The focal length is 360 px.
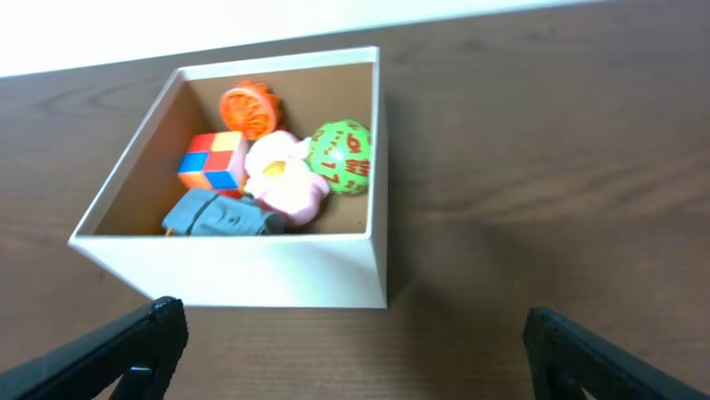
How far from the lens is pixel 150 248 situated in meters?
0.212

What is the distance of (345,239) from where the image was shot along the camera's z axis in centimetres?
18.6

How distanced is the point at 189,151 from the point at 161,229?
7.7 cm

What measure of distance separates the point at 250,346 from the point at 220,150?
16.7 centimetres

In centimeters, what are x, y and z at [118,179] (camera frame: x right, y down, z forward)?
(-16.6, -1.3, 25.3)

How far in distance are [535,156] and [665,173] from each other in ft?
0.327

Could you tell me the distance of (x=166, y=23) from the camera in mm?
517

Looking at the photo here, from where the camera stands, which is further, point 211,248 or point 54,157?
point 54,157

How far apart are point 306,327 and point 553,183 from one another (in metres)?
0.237

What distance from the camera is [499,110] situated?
37.4 cm

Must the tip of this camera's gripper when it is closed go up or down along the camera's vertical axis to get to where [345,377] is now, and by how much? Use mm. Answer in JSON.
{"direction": "down", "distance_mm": 84}

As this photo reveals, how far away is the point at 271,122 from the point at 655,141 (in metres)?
0.344

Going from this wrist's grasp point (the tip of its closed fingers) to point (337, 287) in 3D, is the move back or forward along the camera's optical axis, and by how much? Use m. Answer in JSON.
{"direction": "forward", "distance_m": 0.141}

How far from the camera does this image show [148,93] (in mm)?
501

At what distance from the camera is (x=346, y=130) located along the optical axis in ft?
0.962

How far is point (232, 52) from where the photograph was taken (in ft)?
1.756

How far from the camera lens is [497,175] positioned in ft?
1.062

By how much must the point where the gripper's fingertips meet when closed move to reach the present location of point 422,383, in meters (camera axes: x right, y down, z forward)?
(0.045, 0.084, 0.136)

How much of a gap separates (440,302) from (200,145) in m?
0.247

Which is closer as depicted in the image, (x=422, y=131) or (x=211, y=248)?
(x=211, y=248)

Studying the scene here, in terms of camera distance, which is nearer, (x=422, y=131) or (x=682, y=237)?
(x=682, y=237)

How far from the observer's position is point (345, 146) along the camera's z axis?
0.288m

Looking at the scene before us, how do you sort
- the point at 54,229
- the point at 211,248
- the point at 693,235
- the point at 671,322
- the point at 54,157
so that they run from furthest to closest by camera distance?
the point at 54,157 > the point at 54,229 > the point at 693,235 > the point at 671,322 > the point at 211,248

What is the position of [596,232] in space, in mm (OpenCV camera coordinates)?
(188, 26, 275)

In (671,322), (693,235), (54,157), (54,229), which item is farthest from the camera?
(54,157)

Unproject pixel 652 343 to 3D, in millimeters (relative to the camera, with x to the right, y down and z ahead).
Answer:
(189, 91, 224)

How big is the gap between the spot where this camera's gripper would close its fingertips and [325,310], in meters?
0.184
